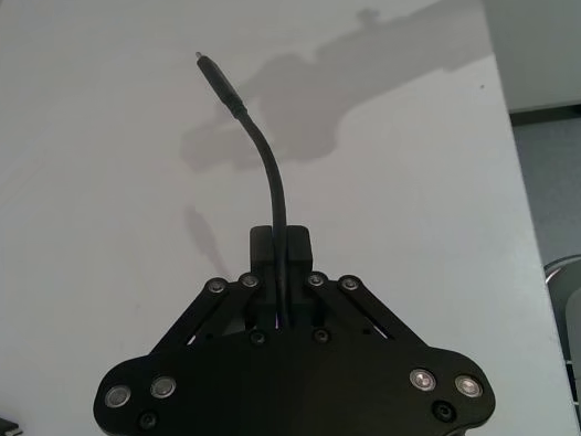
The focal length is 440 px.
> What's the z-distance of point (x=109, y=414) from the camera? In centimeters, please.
9.4 centimeters
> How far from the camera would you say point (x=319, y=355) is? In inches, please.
4.2 inches
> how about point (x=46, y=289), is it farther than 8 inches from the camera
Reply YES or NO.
YES
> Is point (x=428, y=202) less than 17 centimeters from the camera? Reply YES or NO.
NO
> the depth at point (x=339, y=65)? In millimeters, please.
343 millimeters
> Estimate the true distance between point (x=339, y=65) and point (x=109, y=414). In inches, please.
12.1 inches
